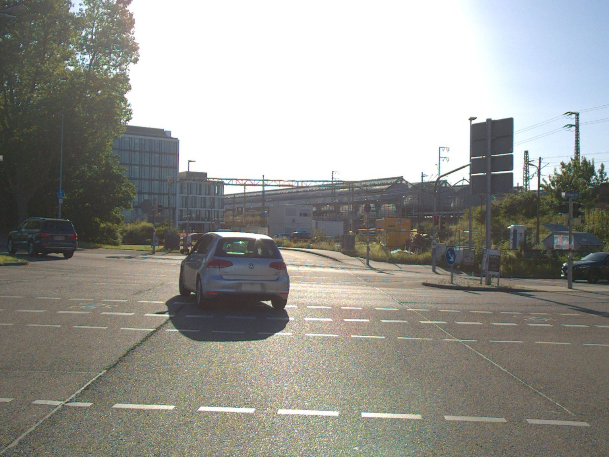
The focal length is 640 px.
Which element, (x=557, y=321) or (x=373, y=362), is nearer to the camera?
(x=373, y=362)

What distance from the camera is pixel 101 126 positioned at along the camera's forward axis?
2008 inches

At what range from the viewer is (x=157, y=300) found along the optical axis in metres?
13.7

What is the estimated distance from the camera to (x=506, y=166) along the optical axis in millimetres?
22840

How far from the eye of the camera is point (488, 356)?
8208 millimetres

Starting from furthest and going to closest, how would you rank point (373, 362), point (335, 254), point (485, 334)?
point (335, 254)
point (485, 334)
point (373, 362)

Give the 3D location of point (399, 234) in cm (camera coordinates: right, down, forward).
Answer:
(880, 49, 5915)

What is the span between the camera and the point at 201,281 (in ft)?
40.9

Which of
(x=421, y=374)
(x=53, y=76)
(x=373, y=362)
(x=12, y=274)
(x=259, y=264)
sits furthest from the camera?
(x=53, y=76)

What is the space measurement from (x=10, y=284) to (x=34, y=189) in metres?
35.0

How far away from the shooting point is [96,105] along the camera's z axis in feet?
188

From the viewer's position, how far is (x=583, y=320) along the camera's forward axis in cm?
1259

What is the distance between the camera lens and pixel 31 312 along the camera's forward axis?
11.3m

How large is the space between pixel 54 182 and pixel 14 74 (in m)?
11.7

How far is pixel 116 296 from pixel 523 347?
29.6 ft

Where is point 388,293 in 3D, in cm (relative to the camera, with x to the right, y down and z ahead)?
(230, 169, 1748)

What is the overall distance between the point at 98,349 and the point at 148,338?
100cm

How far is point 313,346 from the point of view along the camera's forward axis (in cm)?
851

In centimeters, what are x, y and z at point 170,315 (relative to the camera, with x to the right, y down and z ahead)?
(-233, 145, 1129)

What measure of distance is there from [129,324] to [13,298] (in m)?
4.42

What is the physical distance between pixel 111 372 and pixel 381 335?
14.0 feet

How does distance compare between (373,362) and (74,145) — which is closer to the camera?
(373,362)

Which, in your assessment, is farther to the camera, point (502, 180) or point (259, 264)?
point (502, 180)
